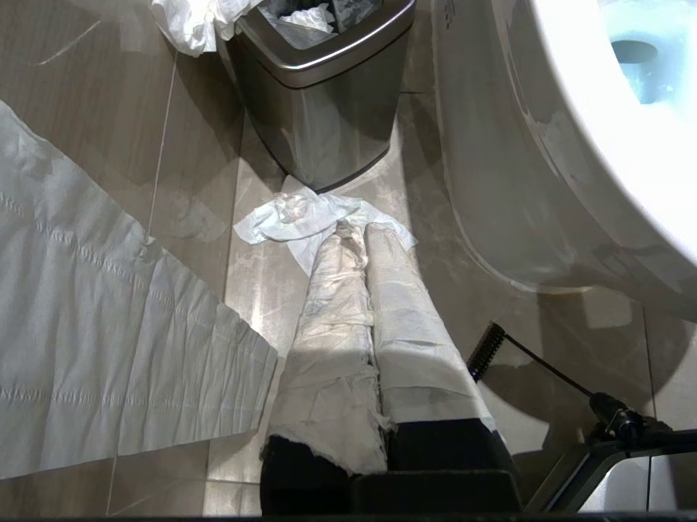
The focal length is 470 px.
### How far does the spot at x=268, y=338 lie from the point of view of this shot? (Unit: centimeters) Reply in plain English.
In camera coordinates, the spot at x=268, y=338 has a depth of 68.2 cm.

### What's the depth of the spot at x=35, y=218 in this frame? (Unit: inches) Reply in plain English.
The camera is separated from the spot at x=35, y=218 by 5.3 in.

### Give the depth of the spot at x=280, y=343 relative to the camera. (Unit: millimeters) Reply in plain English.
Along the camera's viewing axis, the spot at x=280, y=343 is 680 mm out.

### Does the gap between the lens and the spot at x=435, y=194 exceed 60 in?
no

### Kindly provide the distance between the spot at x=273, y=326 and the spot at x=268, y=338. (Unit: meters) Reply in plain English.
The estimated distance from the spot at x=268, y=338 to the spot at x=273, y=326 is 0.020 m.

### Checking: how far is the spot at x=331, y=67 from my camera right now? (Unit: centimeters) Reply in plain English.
The spot at x=331, y=67 has a depth from the camera of 46.7 cm.

